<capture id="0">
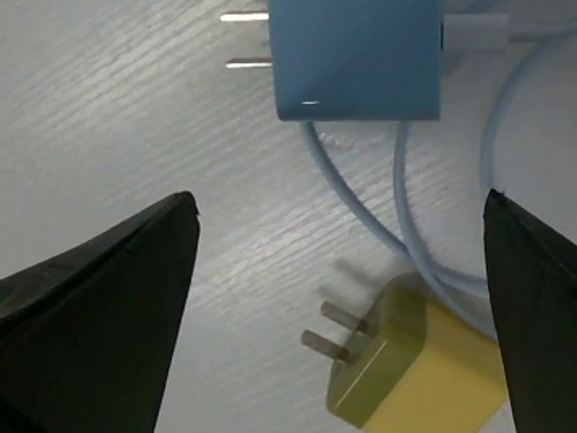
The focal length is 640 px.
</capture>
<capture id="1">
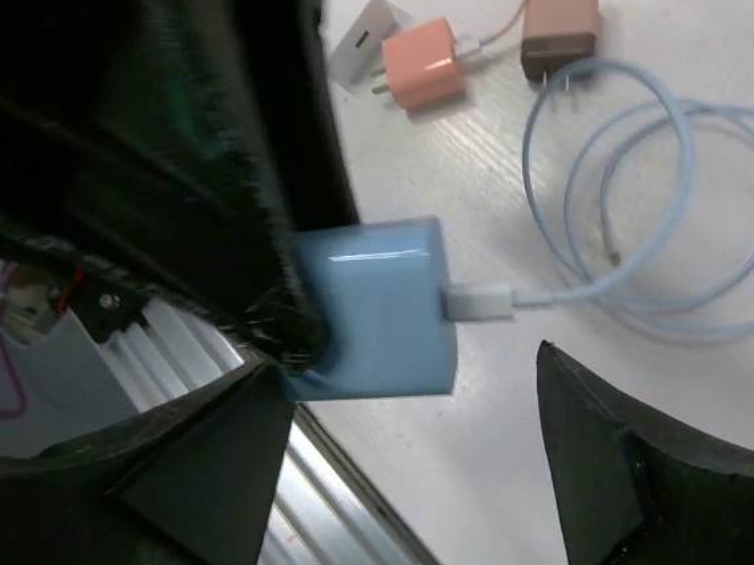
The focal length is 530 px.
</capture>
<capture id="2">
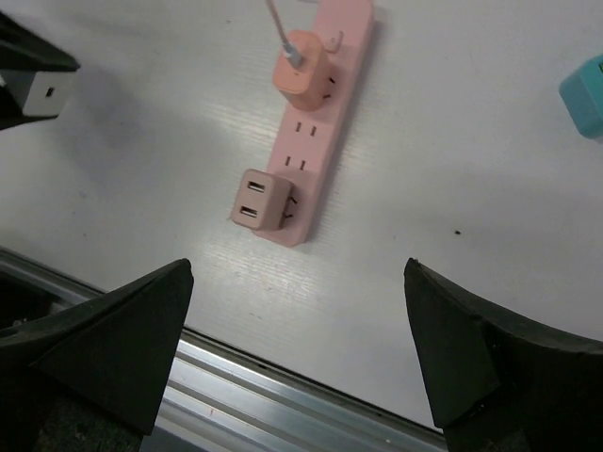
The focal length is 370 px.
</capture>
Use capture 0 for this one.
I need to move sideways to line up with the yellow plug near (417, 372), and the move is 0.022 metres right.
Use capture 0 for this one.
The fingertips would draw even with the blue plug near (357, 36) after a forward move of 0.033 metres.
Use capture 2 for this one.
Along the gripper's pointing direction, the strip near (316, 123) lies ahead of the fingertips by 0.165 metres.
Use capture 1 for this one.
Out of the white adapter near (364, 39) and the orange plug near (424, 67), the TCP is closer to the orange plug.
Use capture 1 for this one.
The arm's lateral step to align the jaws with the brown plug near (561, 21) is 0.074 metres right.
